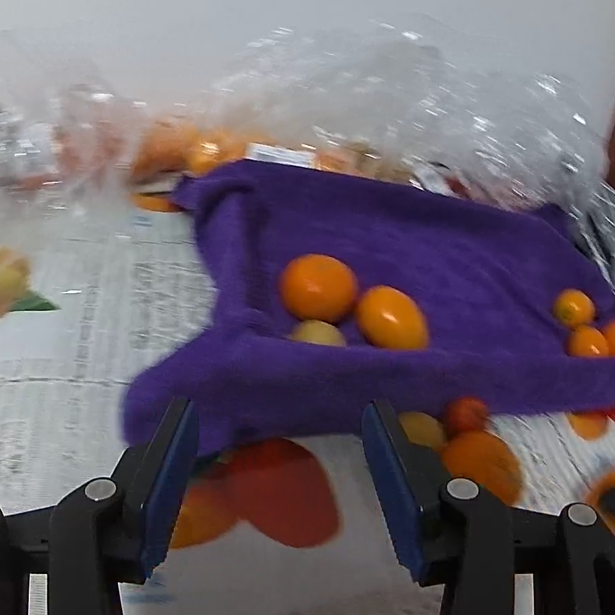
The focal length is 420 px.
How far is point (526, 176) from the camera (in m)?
0.404
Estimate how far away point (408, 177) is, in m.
0.382
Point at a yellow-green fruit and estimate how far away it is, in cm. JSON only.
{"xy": [316, 328], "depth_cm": 19.3}
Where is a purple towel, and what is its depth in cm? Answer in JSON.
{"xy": [483, 272], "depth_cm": 31.7}
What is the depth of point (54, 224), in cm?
25.7
